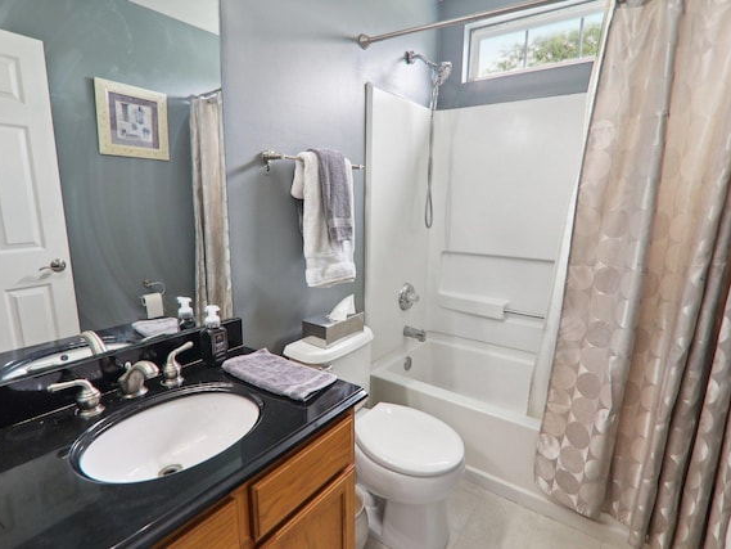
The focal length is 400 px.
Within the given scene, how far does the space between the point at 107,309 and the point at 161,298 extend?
0.15 metres

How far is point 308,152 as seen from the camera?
1565mm

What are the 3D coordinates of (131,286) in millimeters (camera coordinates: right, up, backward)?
(-674, -33, -1136)

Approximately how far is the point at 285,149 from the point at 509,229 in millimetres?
1459

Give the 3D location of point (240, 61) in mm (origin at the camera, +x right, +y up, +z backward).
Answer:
(-441, 753, -1396)

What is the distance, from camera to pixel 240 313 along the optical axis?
1520 mm

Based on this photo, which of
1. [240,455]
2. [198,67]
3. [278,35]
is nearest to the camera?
[240,455]

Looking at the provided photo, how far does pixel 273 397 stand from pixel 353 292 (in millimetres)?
1117

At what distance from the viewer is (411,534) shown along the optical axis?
1.54 m

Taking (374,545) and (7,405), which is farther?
(374,545)

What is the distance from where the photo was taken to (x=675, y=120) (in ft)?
4.37

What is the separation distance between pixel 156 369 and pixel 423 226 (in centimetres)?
186

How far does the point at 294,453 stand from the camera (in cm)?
89

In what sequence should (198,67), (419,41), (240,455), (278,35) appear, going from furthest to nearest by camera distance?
(419,41), (278,35), (198,67), (240,455)

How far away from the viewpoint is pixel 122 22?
105cm

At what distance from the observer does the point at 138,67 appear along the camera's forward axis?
3.57 feet

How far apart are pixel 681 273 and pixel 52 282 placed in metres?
1.87

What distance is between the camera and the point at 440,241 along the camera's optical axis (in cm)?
266

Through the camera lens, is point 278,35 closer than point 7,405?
No

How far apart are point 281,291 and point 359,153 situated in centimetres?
80

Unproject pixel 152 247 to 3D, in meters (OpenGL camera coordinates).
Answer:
(-0.63, 0.08, -1.17)

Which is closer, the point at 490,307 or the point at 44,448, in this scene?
the point at 44,448

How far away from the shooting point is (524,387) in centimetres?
241
